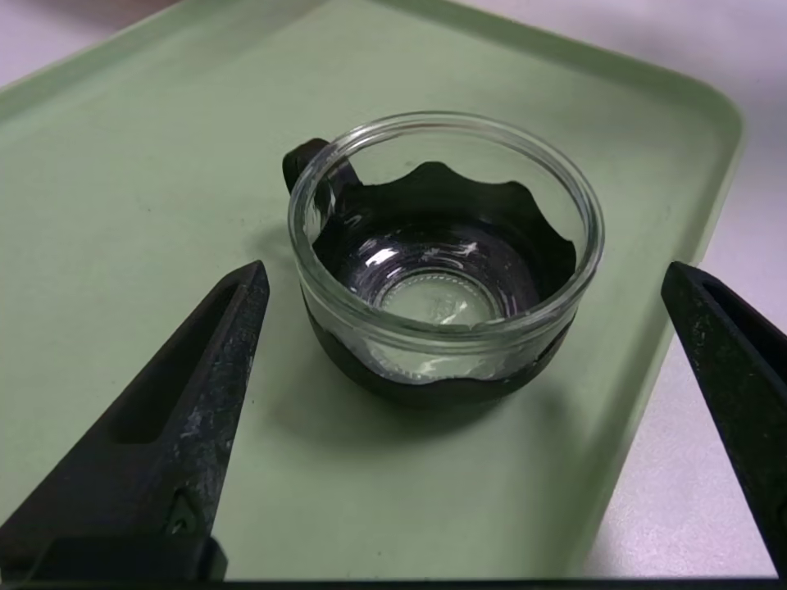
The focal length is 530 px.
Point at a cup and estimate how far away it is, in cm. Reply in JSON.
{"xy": [444, 220], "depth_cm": 16.8}
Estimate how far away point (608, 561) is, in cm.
13.4
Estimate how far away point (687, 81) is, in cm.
24.1
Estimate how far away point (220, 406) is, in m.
0.089
